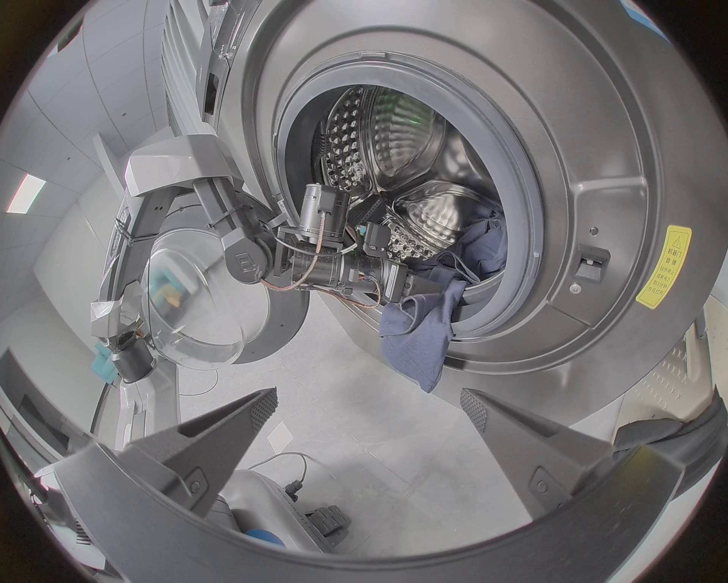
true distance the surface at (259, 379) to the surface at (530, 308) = 93.4 cm
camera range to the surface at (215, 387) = 81.3 cm
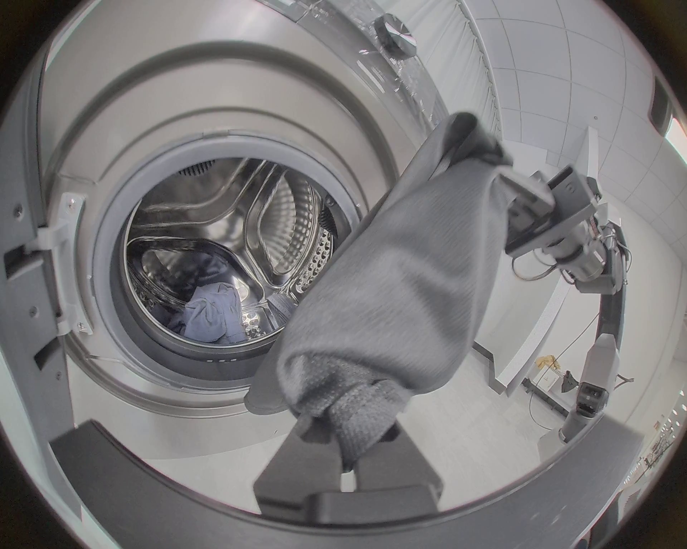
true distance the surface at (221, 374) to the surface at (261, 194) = 37.4 cm
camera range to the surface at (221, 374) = 22.7 cm
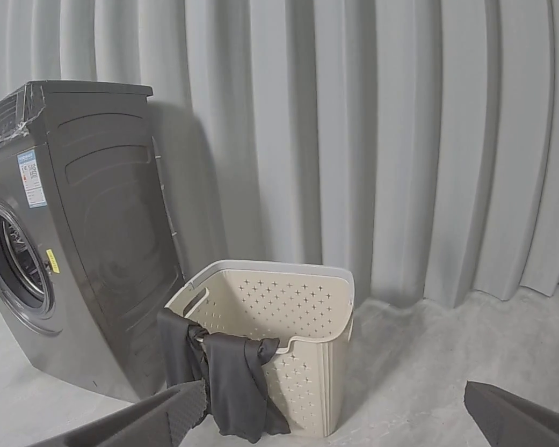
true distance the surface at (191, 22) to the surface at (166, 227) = 67.1 cm
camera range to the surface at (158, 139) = 90.3 cm
